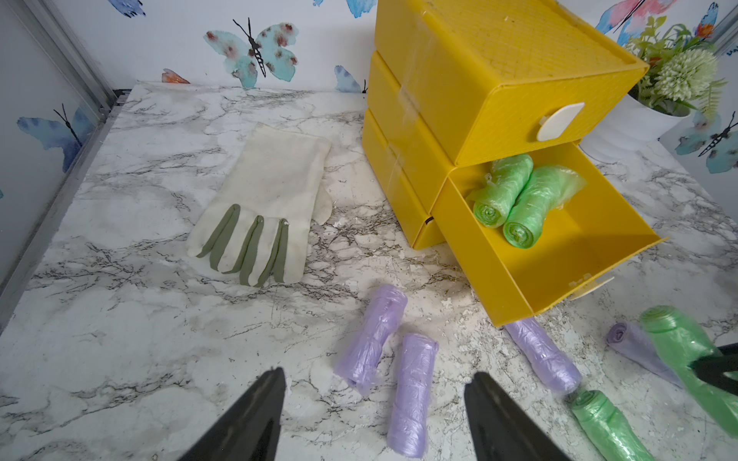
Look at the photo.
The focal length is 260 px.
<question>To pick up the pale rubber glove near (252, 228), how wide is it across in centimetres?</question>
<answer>13.8</answer>
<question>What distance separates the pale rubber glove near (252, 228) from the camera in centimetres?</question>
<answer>33.8</answer>
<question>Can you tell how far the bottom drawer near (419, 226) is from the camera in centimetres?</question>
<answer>32.1</answer>
